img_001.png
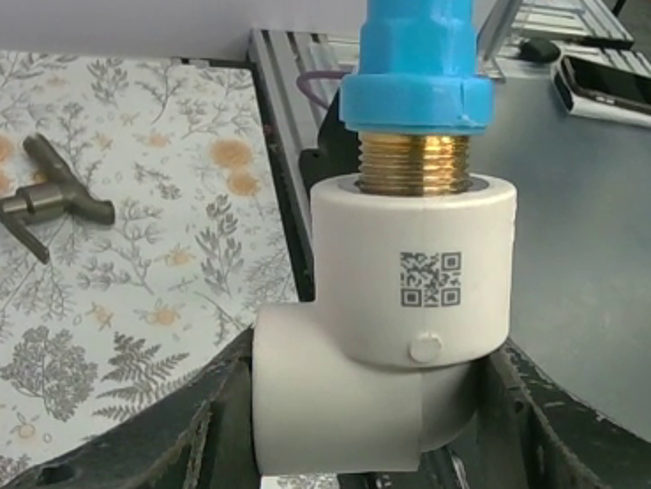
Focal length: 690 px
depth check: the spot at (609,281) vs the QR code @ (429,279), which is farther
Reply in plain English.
Of the spot at (609,281) and the QR code @ (429,279), the more distant from the viewpoint is the spot at (609,281).
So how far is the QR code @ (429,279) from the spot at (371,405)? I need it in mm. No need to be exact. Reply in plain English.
A straight line from the QR code @ (429,279) to the spot at (371,405) would be 26 mm long.
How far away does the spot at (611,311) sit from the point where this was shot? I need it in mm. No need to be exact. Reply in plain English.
The picture puts the spot at (611,311) at a depth of 632 mm.
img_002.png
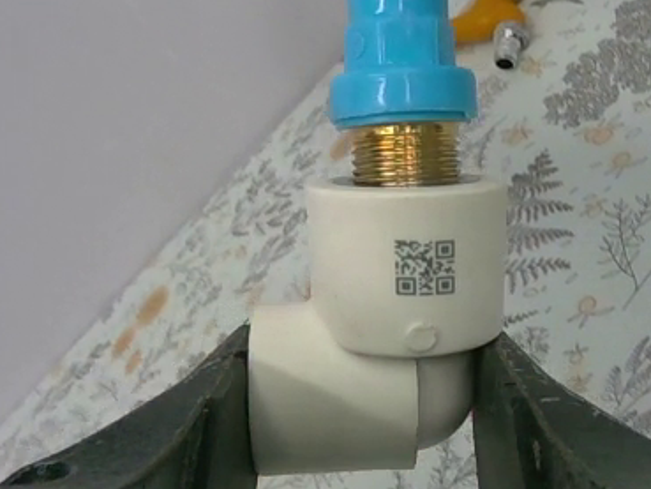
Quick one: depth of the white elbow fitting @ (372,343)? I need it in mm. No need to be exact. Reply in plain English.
Measured from the camera, the white elbow fitting @ (372,343) is 119 mm away.
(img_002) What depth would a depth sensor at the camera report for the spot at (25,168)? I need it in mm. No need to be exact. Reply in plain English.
The z-distance from the camera to the spot at (25,168) is 606 mm.
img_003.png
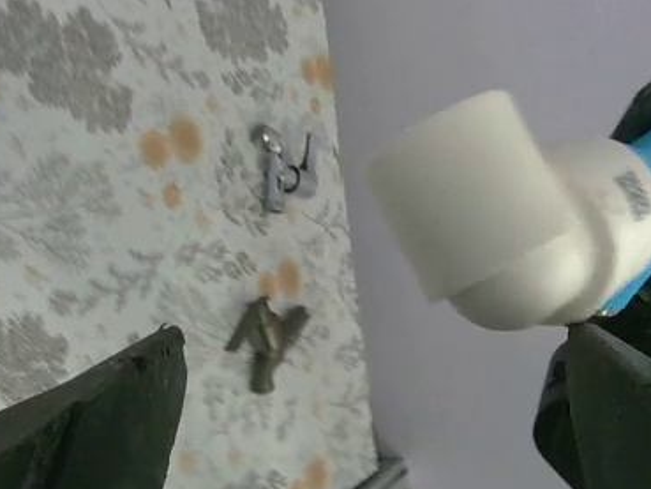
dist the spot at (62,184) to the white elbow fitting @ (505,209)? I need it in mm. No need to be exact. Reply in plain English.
The real-world distance between the spot at (62,184) and the white elbow fitting @ (505,209) is approximately 409 mm.
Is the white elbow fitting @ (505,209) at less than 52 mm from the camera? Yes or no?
no
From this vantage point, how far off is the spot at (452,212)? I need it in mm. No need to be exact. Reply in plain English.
From the viewpoint of this photo, the spot at (452,212) is 126 mm away.
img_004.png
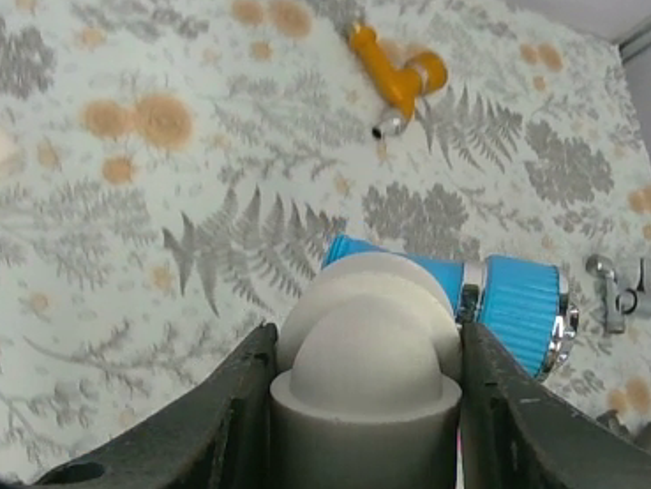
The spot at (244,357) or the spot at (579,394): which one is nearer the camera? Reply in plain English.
Between the spot at (244,357) and the spot at (579,394), the lens is nearest to the spot at (244,357).
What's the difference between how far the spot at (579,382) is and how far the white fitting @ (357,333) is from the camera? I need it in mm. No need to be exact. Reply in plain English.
Behind the white fitting @ (357,333), at a greater camera distance, sits the spot at (579,382), by 529 mm.
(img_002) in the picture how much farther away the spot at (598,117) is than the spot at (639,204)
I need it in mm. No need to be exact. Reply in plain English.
Measured from the camera, the spot at (598,117) sits behind the spot at (639,204) by 52 mm.
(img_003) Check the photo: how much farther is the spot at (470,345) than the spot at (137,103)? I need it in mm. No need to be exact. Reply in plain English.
The depth of the spot at (470,345) exceeds that of the spot at (137,103) by 278 mm.
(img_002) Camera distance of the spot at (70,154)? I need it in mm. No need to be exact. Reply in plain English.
From the lens, the spot at (70,154) is about 614 mm away.
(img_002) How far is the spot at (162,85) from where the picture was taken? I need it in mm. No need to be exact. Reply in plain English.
The camera depth at the spot at (162,85) is 616 mm.
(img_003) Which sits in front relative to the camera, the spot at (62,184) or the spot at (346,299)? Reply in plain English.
Looking at the spot at (62,184) and the spot at (346,299), what sits nearer the lens is the spot at (62,184).
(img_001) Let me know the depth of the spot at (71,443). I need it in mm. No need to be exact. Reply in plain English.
The spot at (71,443) has a depth from the camera of 451 mm.
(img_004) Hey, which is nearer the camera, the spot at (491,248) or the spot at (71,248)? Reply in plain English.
Between the spot at (71,248) and the spot at (491,248), the nearer to the camera turns out to be the spot at (71,248).
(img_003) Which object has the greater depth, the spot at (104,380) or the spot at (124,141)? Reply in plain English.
Of the spot at (104,380) and the spot at (124,141), the one with the larger depth is the spot at (124,141).
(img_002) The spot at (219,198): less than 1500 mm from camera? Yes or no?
yes
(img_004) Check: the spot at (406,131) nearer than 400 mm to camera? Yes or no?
no
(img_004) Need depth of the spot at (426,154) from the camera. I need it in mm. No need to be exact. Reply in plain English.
The camera sees the spot at (426,154) at a depth of 648 mm.
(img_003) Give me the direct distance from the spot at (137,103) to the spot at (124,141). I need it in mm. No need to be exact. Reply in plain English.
The spot at (137,103) and the spot at (124,141) sit about 36 mm from each other.
